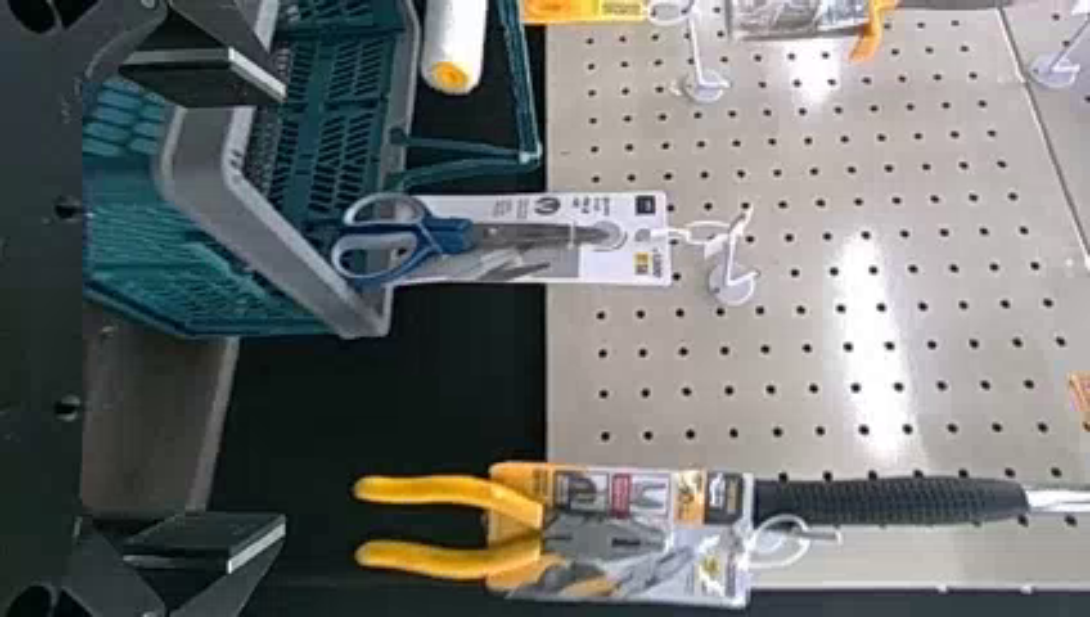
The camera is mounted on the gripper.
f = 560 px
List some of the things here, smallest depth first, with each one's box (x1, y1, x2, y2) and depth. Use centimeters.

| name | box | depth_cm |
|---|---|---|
| yellow-handled pliers | [352, 476, 666, 581] | 27.6 |
| yellow packaged tool | [352, 463, 753, 607] | 27.7 |
| blue-handled scissors | [332, 193, 609, 288] | 34.2 |
| white paint roller | [422, 0, 488, 95] | 38.0 |
| white pegboard hook | [704, 211, 758, 306] | 41.0 |
| white pegboard hook | [1028, 5, 1090, 90] | 45.2 |
| teal plastic basket | [82, 0, 540, 337] | 45.7 |

